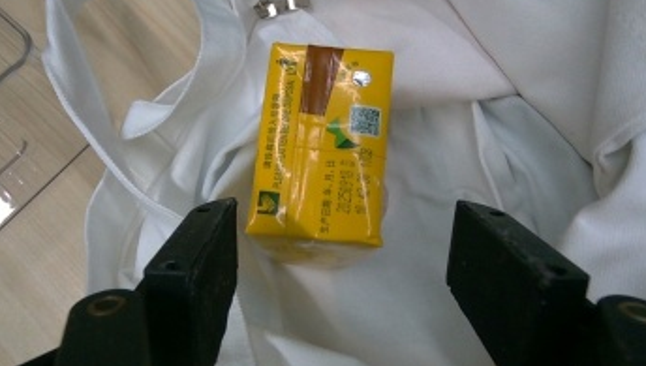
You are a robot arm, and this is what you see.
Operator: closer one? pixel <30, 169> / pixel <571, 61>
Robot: pixel <571, 61>
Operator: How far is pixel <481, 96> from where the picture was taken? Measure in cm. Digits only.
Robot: 21.5
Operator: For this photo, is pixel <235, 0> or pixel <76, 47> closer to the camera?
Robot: pixel <76, 47>
